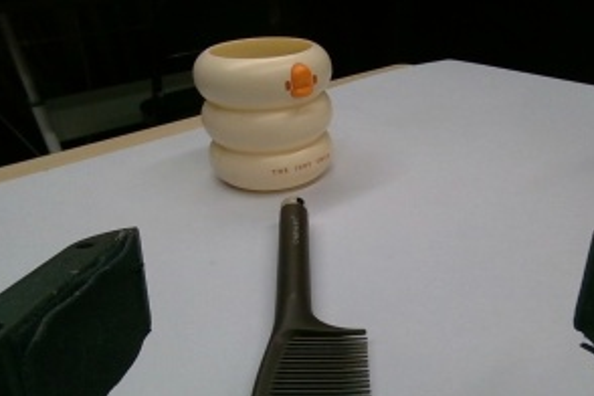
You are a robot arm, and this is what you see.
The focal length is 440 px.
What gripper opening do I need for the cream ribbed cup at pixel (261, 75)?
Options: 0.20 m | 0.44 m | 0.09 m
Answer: 0.09 m
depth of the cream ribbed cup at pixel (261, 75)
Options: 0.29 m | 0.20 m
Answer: 0.29 m
